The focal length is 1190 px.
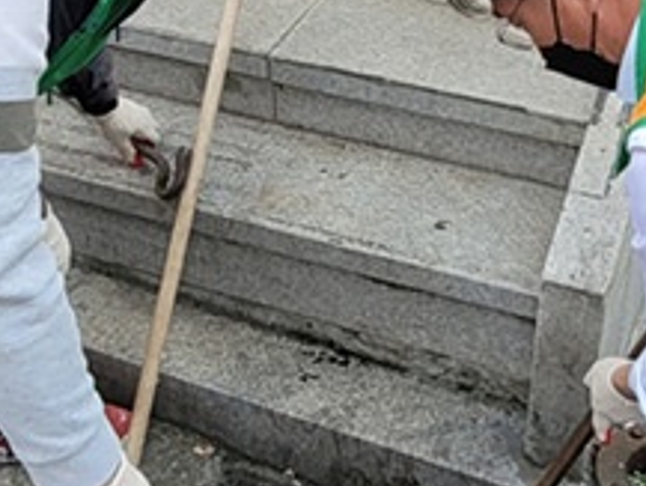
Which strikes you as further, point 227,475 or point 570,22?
point 227,475

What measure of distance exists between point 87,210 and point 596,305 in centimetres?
151

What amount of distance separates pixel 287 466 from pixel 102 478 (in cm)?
154

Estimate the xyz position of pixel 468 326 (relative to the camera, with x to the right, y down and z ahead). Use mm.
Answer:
(376, 214, 3046)

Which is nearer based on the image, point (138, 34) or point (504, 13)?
point (504, 13)

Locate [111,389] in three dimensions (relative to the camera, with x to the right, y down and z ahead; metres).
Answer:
(-0.59, 0.41, 3.37)

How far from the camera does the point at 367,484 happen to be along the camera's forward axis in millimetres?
3114

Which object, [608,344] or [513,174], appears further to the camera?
[513,174]

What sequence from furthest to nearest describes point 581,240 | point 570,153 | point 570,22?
point 570,153 → point 581,240 → point 570,22

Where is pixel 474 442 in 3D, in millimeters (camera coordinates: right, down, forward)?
(387, 505, 3009)

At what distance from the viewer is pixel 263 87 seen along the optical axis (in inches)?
142

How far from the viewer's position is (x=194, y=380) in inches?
127

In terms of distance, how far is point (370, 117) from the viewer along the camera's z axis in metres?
3.50

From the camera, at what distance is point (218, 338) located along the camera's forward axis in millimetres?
3355

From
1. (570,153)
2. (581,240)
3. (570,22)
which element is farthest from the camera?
(570,153)

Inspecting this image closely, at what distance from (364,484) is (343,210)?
2.39 feet

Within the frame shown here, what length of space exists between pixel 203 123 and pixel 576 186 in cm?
99

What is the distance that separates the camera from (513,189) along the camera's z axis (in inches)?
131

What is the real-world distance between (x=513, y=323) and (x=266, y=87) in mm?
1116

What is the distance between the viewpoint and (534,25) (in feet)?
5.79

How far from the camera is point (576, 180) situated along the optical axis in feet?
9.72

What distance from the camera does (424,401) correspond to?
313 centimetres

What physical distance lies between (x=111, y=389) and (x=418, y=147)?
1.11 metres
